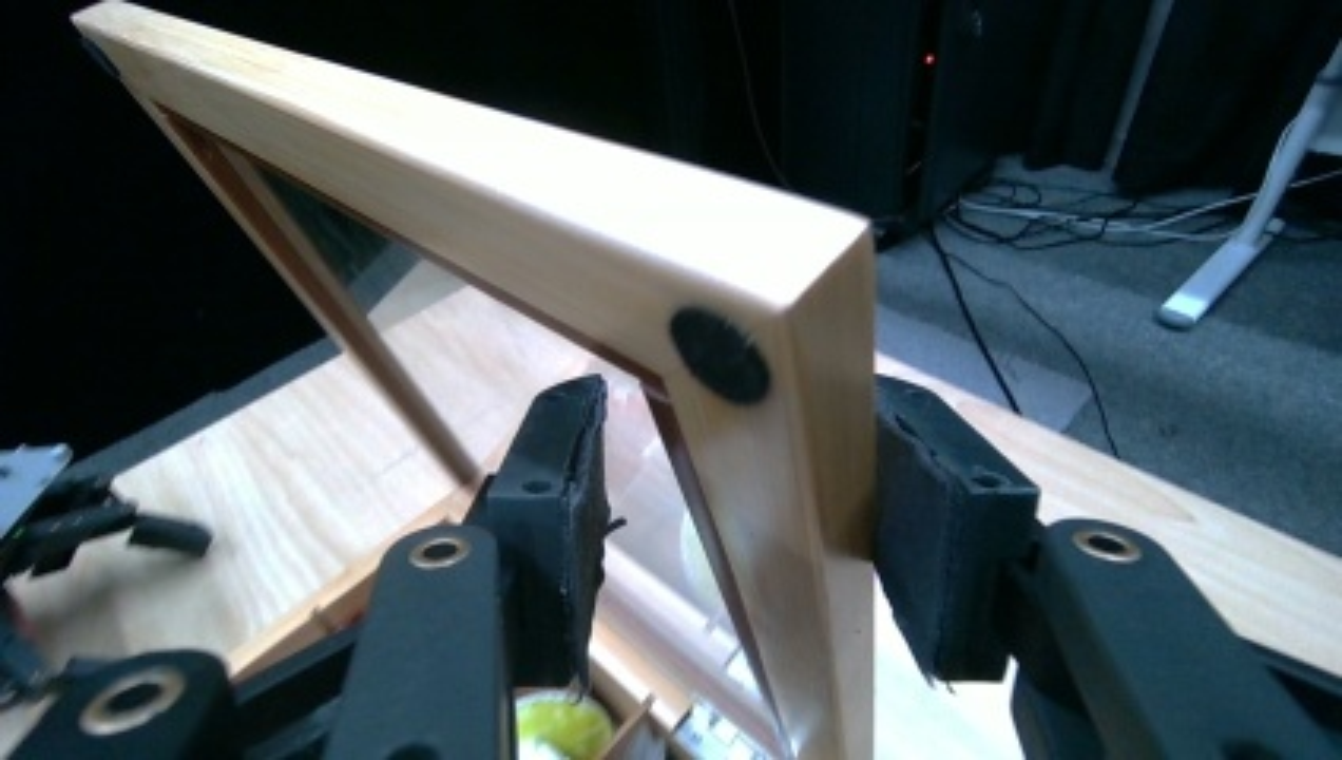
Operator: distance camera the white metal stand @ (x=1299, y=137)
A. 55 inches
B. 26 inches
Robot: A. 55 inches
